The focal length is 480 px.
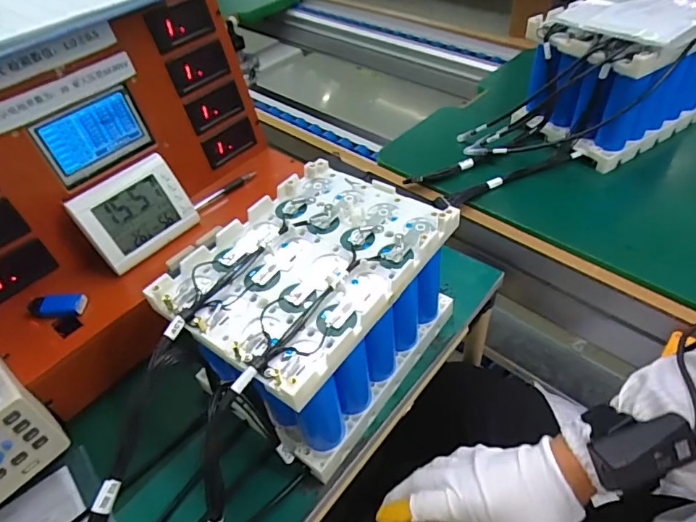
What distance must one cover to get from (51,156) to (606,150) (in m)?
0.690

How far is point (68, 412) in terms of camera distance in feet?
1.652

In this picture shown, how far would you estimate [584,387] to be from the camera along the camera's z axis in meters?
0.889

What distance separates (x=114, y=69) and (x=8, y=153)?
0.441 ft

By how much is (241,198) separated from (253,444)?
313 millimetres

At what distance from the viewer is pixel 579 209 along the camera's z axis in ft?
2.317

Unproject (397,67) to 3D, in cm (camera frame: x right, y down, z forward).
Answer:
(12.2, -47.1, 116.8)

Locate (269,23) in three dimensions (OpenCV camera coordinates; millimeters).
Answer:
(-218, -658, 1336)

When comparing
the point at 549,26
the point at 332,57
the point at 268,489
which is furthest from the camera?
the point at 332,57

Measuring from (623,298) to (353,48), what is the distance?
94.2cm

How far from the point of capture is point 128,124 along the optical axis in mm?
548

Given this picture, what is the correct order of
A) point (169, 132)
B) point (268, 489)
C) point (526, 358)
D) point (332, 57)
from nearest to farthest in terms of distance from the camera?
point (268, 489)
point (169, 132)
point (526, 358)
point (332, 57)

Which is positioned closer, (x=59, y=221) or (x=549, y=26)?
(x=59, y=221)

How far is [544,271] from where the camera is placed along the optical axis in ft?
1.975

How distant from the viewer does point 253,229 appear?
48.5 centimetres

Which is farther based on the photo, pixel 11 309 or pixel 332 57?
pixel 332 57

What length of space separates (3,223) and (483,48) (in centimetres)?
96.9

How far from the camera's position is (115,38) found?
502 millimetres

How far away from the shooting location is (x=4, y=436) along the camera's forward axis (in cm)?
39.8

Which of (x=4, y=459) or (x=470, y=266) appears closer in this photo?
(x=4, y=459)

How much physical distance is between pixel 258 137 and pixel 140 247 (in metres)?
0.227

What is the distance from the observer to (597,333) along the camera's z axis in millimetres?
615

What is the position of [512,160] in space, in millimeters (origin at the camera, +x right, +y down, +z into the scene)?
(243, -149, 708)
